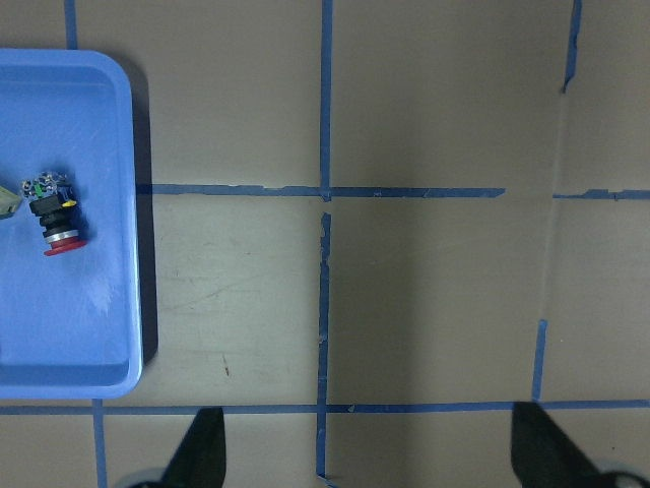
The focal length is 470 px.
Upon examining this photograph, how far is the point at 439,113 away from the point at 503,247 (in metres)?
0.155

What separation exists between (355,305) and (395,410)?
130 millimetres

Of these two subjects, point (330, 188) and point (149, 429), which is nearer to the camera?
point (330, 188)

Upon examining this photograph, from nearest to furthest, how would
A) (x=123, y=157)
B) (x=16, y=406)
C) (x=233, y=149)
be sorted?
(x=123, y=157)
(x=233, y=149)
(x=16, y=406)

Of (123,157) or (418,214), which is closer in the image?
(123,157)

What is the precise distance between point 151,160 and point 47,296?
178mm

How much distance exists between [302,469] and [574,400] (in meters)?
0.318

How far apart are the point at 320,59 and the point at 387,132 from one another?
0.312 feet

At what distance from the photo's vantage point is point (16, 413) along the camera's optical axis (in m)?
0.501

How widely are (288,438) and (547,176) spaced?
39.5 cm

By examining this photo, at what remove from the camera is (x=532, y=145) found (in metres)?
0.478

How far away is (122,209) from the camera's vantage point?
445 millimetres

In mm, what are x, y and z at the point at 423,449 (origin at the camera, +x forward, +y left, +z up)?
(535, -108, -232)

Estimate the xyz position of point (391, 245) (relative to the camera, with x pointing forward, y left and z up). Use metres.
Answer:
(0.490, -0.066, 0.000)

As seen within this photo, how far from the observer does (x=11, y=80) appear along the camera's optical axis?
0.440 metres

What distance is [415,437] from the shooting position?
20.95 inches

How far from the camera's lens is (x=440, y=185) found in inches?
18.93

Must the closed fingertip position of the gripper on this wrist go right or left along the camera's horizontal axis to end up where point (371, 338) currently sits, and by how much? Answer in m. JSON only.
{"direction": "right", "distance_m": 0.034}

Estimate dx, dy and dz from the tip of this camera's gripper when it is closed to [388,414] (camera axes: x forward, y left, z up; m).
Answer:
(0.365, -0.055, -0.130)

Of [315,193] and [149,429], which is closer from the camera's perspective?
[315,193]

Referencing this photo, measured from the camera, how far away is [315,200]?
1.564ft

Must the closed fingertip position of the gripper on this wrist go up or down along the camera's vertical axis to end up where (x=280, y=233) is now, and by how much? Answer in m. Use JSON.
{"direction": "up", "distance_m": 0.070}

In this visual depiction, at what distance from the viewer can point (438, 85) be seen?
0.462 meters

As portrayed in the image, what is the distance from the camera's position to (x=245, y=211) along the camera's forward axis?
18.72 inches

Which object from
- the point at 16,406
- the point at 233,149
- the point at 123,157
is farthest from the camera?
the point at 16,406

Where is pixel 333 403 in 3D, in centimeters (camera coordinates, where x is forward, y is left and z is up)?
(51.9, -0.6, -17.3)

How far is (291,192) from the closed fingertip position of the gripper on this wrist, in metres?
0.336
